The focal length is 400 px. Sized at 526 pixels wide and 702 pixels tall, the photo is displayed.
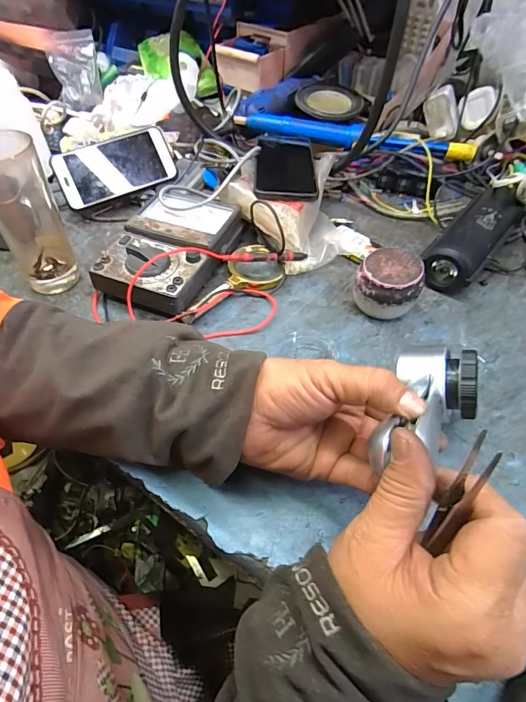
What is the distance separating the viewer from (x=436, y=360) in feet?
1.056

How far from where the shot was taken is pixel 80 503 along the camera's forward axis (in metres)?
1.071

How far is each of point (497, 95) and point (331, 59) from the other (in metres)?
0.265

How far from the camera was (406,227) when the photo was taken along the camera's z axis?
0.555 meters

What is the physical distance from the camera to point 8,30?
2.105ft

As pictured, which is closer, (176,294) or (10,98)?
(176,294)

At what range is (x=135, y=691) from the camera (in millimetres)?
292

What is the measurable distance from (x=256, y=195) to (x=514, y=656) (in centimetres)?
45.7

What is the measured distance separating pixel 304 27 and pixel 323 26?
0.041 metres

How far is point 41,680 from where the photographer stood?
6.88 inches

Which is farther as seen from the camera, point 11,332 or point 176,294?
point 176,294

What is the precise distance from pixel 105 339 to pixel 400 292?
10.86 inches

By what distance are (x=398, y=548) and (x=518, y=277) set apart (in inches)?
16.02

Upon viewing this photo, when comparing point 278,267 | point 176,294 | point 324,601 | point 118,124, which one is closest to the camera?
point 324,601

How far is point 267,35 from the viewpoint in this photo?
686mm

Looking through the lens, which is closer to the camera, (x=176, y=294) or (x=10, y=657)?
(x=10, y=657)

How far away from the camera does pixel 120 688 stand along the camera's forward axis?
10.83 inches

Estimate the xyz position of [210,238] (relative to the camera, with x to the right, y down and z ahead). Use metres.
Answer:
(-0.063, -0.123, 0.445)

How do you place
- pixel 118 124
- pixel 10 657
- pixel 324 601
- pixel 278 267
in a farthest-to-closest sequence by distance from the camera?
pixel 118 124, pixel 278 267, pixel 324 601, pixel 10 657

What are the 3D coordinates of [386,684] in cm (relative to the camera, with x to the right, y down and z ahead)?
(5.3, 14.8, 17.8)

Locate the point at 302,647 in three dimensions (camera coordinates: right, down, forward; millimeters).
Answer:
(18, 151, 200)

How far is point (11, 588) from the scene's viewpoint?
18.4cm

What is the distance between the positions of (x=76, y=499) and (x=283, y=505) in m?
0.995
